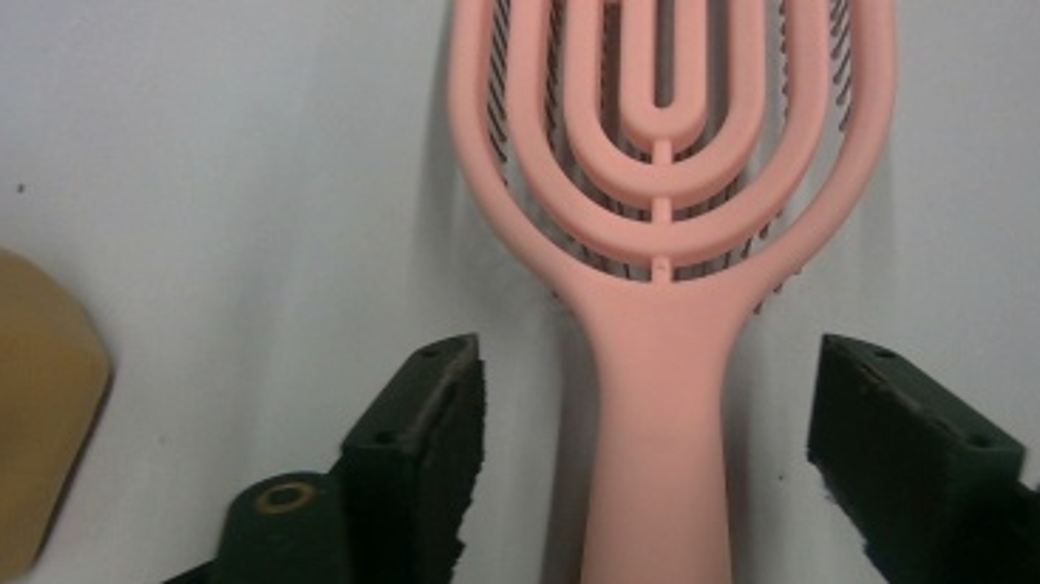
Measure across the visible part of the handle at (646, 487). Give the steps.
Actual span ≈ 2.0 cm
Endpoints: (593, 487), (724, 487)
Span in pixels = 724 - 593 = 131 px
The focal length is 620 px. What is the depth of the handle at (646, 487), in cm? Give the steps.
Depth = focal length · actual span / span in pixels = 620 · 2.0 / 131 = 9.5 cm
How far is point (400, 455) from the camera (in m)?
0.07
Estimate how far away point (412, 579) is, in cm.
6.9
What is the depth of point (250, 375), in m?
0.13
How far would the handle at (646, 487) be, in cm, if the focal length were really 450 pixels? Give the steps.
Depth = focal length · actual span / span in pixels = 450 · 2.0 / 131 = 6.9 cm
